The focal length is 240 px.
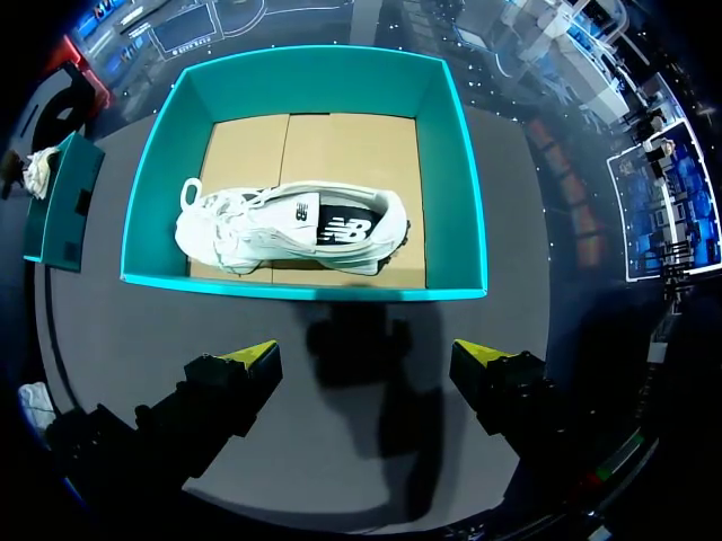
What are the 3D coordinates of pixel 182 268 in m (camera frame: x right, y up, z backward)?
(-0.270, -0.013, -0.275)

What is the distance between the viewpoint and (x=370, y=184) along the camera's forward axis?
0.33 m

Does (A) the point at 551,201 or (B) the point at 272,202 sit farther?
(A) the point at 551,201

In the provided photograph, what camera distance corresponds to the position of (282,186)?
0.22 meters

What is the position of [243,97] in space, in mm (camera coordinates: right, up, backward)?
(-190, 250, -269)

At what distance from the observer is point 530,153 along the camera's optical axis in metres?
0.40

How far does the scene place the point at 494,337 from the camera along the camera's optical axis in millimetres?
337

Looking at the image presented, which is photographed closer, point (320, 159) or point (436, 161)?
point (436, 161)

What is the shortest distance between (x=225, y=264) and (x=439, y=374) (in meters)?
0.33

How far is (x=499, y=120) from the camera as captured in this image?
39.8 cm

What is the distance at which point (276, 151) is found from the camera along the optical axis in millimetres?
319

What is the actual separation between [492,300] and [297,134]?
0.41 m

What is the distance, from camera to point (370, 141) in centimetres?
33.9

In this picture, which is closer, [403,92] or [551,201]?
[403,92]

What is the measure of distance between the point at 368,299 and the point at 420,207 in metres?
0.20

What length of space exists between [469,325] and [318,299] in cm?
26.0

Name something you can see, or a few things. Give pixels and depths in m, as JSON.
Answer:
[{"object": "white shoe", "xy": [293, 228], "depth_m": 0.217}]

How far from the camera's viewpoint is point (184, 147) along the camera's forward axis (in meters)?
0.24
